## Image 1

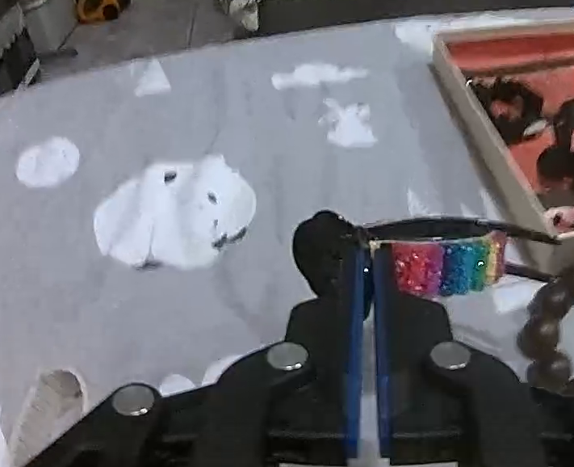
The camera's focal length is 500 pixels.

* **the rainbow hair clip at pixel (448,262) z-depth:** 13.3 cm
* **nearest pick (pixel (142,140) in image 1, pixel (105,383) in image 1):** pixel (105,383) in image 1
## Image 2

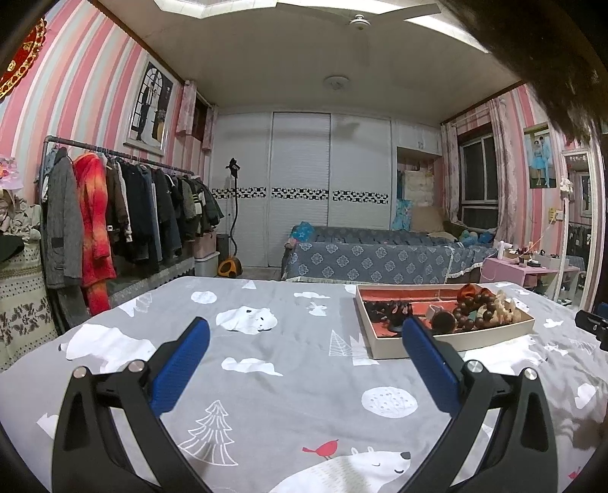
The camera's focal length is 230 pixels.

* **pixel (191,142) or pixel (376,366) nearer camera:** pixel (376,366)
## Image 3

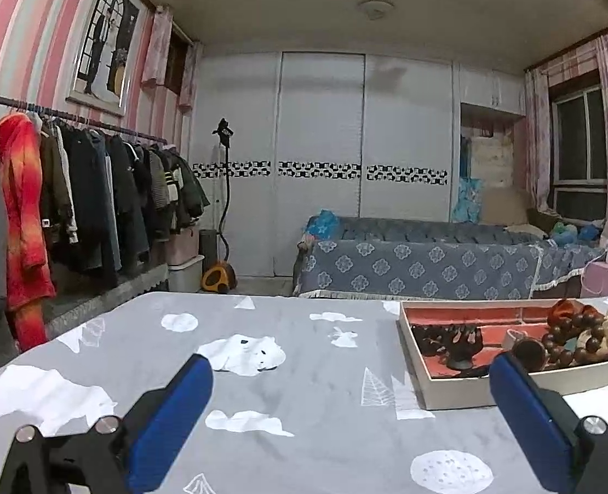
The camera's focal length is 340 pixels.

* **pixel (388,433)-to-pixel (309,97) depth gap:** 319.6 cm
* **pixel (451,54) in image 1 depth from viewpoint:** 38.4 cm
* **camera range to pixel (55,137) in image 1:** 39.5 cm
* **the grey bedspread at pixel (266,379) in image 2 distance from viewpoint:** 24.2 cm
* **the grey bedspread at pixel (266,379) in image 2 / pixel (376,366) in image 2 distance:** 14.2 cm
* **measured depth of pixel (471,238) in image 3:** 278.4 cm
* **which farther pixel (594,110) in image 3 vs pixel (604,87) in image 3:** pixel (594,110) in image 3
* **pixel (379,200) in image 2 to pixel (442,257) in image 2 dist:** 210.4 cm
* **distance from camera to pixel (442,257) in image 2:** 162.2 cm
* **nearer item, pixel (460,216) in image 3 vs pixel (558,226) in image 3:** pixel (558,226) in image 3
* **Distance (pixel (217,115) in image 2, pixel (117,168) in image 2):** 285.3 cm
